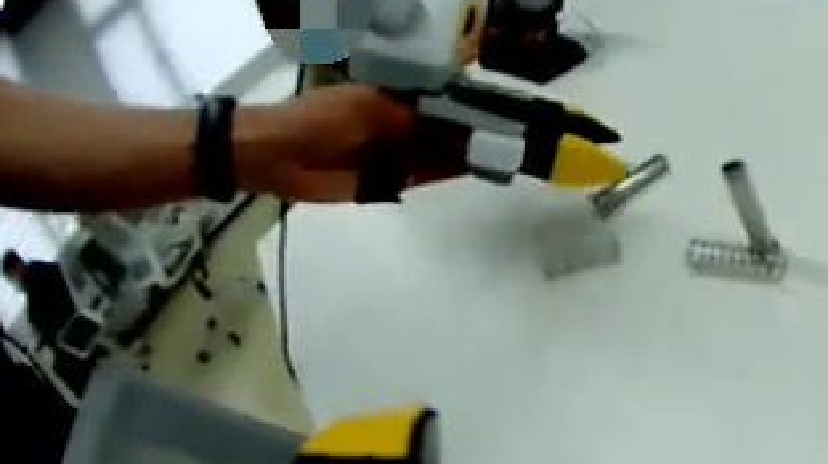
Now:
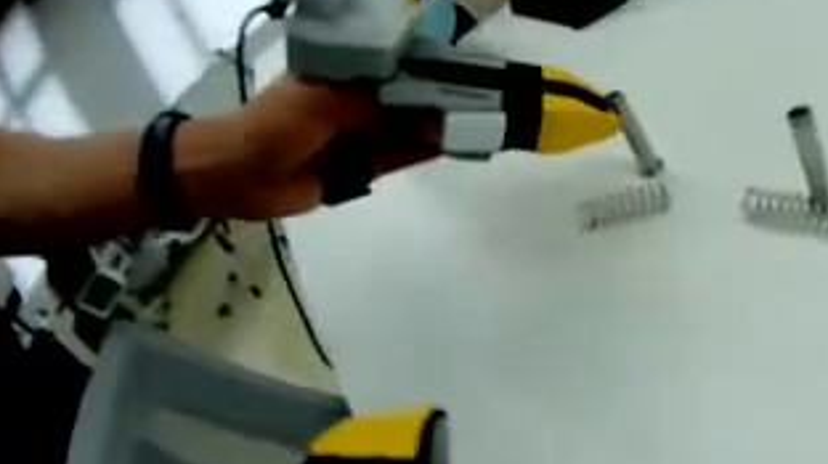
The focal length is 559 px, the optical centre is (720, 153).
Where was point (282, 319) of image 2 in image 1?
[263, 366]
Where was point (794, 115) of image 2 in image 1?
[729, 168]
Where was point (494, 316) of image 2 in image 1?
[460, 362]
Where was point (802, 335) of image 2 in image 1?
[741, 376]
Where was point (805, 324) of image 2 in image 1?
[743, 366]
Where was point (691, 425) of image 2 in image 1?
[637, 460]
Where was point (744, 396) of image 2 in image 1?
[686, 433]
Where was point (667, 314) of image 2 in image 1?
[617, 358]
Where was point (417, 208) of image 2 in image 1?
[389, 258]
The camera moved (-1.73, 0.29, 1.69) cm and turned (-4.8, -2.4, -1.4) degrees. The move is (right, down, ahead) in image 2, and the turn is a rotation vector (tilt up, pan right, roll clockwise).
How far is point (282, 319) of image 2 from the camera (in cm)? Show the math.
In image 1: (263, 366)
Lens distortion: too large to triangulate
Depth ≈ 163.3 cm
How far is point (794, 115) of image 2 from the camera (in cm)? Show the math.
In image 1: (729, 168)
Lens distortion: small
Corrected for the turn = (729, 168) rotated by (4.8, 2.4, 1.4) degrees = (753, 122)
Disparity in x = 753 - 794 = -41 px
Pixels from centre = 753 - 720 = 33 px
Depth = (focal length · move right - pixels from centre · move ahead) / disparity = (559 · (-1.73) - 33 · 1.69) / (-41) = (-967.07 - 55.77) / (-41) = -1022.84 / (-41) = 24.9 cm
